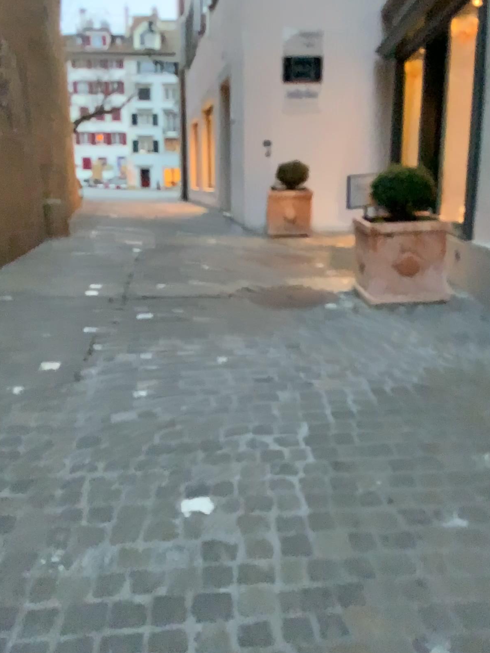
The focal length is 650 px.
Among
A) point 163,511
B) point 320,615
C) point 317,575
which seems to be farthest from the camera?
point 163,511

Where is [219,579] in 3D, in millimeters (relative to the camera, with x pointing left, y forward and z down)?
(72, 1801, 696)

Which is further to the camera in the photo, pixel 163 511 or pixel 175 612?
pixel 163 511

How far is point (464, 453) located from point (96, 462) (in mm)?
1383

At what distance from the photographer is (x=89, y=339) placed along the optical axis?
12.5 feet

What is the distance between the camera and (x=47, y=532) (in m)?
2.02

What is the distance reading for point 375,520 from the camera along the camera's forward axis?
80.9 inches

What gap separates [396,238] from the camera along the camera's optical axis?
14.2 feet

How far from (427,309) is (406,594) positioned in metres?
2.79

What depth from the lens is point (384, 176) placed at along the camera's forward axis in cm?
454

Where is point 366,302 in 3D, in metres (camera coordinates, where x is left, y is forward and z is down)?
(-0.84, 4.48, -0.17)

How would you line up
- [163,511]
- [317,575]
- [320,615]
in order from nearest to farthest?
[320,615] → [317,575] → [163,511]

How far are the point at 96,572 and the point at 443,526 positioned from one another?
3.45ft

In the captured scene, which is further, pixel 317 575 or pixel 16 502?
pixel 16 502

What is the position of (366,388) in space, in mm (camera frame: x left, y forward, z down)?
(-567, 3035, 290)

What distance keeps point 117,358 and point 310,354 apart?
1048mm

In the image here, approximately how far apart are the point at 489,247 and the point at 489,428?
212cm

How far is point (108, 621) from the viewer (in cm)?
166

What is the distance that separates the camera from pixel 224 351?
3574 millimetres

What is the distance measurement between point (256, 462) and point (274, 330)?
1603 millimetres

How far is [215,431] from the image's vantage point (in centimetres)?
266

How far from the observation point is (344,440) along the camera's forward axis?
2559mm
